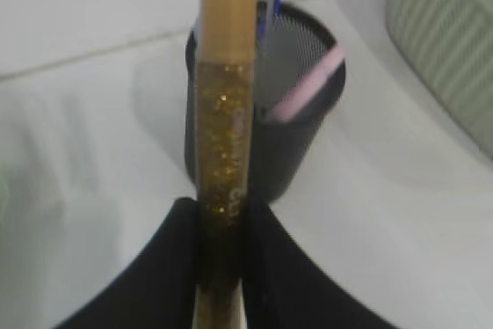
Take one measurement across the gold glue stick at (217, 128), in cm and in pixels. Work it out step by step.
True size: about 1.3 cm
Edges: (195, 128), (250, 130)
Size in the image = sqrt((250 - 195)^2 + (130 - 128)^2) = 55 px
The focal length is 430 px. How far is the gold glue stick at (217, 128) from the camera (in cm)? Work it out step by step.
Depth = focal length * true size / size in the image = 430 * 1.3 / 55 = 10.2 cm
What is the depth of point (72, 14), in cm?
39.2
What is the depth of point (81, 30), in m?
0.382
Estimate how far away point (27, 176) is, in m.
0.299
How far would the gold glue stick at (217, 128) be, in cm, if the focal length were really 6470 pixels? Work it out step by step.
Depth = focal length * true size / size in the image = 6470 * 1.3 / 55 = 152.9 cm
